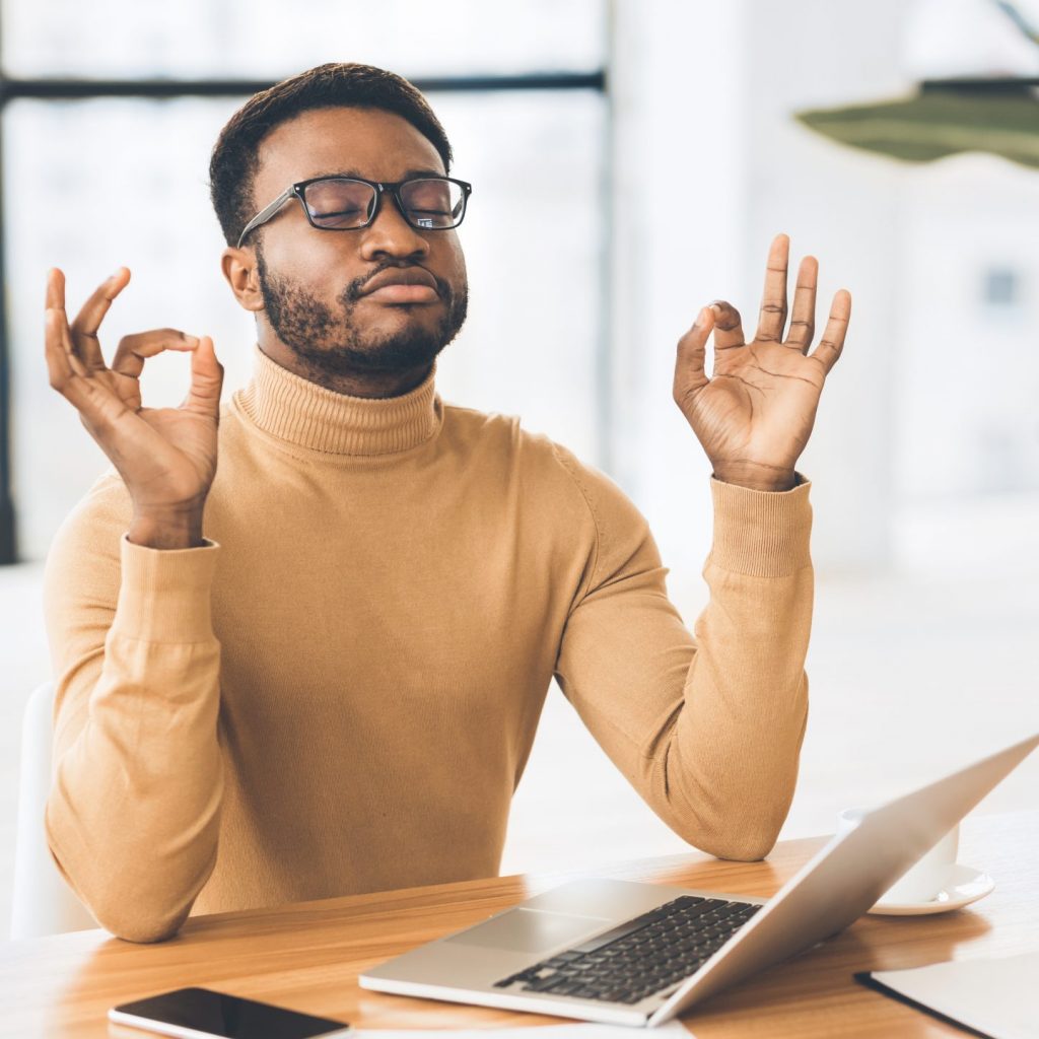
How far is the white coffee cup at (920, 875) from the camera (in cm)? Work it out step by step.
Edges: (841, 829), (958, 829)
Physical size ~ 7.6 cm
Size in the image = 958 - 841 = 117 px
Focal length ~ 2410 px
Depth = focal length * physical size / size in the image = 2410 * 7.6 / 117 = 156.5 cm
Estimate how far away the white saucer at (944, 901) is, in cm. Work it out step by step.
Edges: (869, 912), (991, 878)
Physical size ~ 8.2 cm
Size in the image = sqrt((991 - 869)**2 + (912 - 878)**2) = 127 px
Depth = focal length * physical size / size in the image = 2410 * 8.2 / 127 = 155.6 cm
